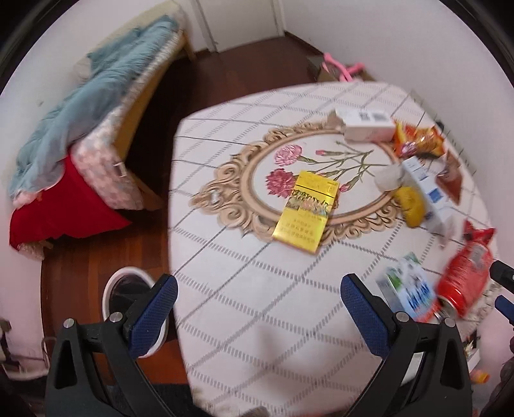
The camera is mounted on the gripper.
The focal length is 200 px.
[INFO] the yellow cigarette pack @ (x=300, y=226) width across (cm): 5.4
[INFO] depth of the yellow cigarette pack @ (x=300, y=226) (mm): 230
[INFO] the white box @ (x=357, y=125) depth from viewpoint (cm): 25.1
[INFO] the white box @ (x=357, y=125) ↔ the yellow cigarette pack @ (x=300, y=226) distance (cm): 18.5
